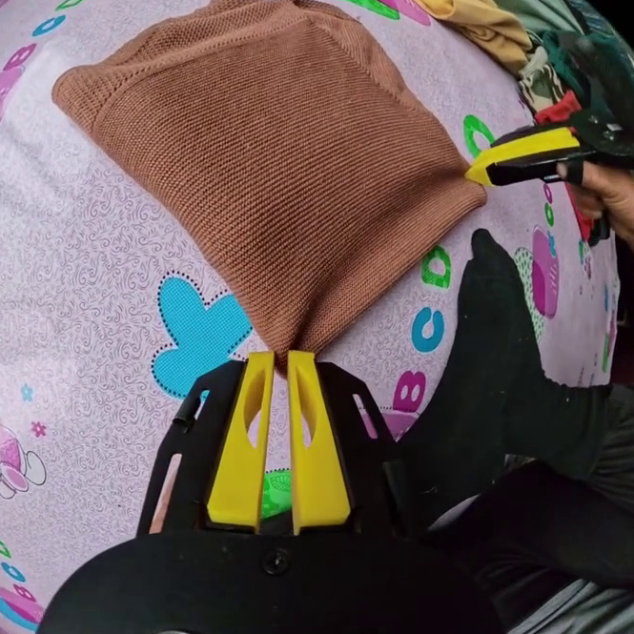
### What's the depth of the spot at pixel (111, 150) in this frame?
11.6 centimeters

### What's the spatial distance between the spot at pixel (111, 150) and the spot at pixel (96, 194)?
3.7 centimeters

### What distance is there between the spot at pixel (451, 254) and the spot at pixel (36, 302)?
34.5 centimeters

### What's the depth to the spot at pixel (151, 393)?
15.4 centimeters

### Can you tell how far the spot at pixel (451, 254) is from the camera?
24.4 centimeters

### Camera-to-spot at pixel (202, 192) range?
12.4 centimeters

